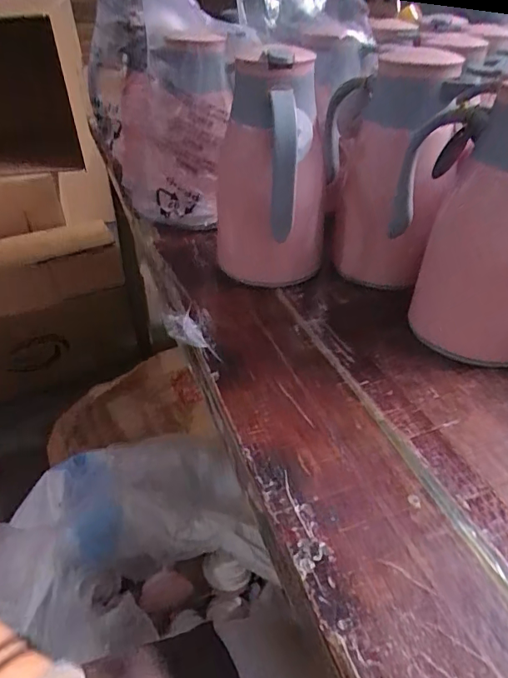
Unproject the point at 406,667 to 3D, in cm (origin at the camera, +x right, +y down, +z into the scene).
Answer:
(8.9, 19.1, 28.2)

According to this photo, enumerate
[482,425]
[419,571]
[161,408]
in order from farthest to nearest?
1. [161,408]
2. [482,425]
3. [419,571]

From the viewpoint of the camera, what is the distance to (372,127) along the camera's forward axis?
547 millimetres

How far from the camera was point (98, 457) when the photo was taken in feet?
2.822

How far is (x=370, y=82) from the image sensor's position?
557 millimetres

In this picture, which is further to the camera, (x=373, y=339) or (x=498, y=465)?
(x=373, y=339)

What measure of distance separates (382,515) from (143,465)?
577 mm

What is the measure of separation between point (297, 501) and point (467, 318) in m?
0.266

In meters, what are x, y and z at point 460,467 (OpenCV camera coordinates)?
(0.167, 0.104, 0.393)

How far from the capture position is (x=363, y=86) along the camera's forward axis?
562 millimetres

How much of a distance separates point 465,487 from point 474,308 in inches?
7.59

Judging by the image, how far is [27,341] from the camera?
151.1cm

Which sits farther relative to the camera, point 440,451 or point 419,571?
point 440,451

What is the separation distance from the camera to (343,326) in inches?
21.70

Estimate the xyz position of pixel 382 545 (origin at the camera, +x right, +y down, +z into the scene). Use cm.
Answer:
(9.1, 14.5, 34.2)

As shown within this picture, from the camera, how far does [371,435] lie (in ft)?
1.398

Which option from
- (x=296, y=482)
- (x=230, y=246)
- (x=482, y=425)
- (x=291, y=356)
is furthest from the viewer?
(x=230, y=246)

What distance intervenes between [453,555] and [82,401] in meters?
1.108

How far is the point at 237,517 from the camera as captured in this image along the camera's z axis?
82.2 centimetres

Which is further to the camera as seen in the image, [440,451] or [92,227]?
[92,227]

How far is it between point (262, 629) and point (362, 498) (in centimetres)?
15.0

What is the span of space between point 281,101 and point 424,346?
0.956 feet

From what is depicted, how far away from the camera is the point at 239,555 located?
30.78 inches
